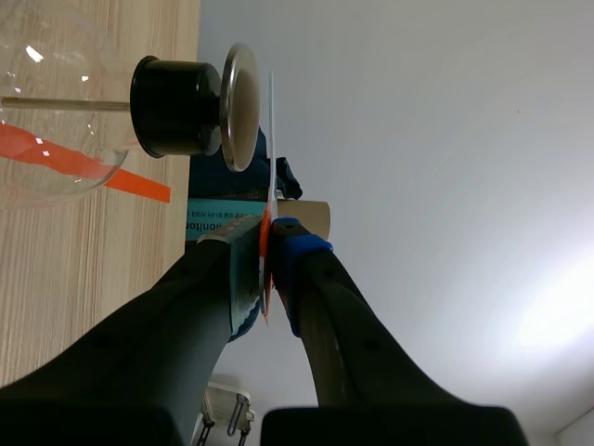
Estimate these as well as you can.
Operator: which is deeper pixel (291, 101) or the plate at pixel (239, 106)
Robot: pixel (291, 101)
Operator: which is deeper pixel (339, 190) or pixel (142, 63)
Robot: pixel (339, 190)
Operator: which is deeper pixel (94, 236) or pixel (509, 279)
Robot: pixel (509, 279)
Operator: which is deeper pixel (320, 203) or pixel (491, 189)
Robot: pixel (491, 189)
Operator: Q: distance between the plate at pixel (239, 106) and pixel (339, 190)?
Robot: 97.6 cm
Operator: how far is pixel (509, 279) from pixel (94, 236) in real life
Robot: 136.3 cm
Operator: If you stretched a string from pixel (320, 203) straight to pixel (291, 101), how long would it be?
Robot: 40.6 cm
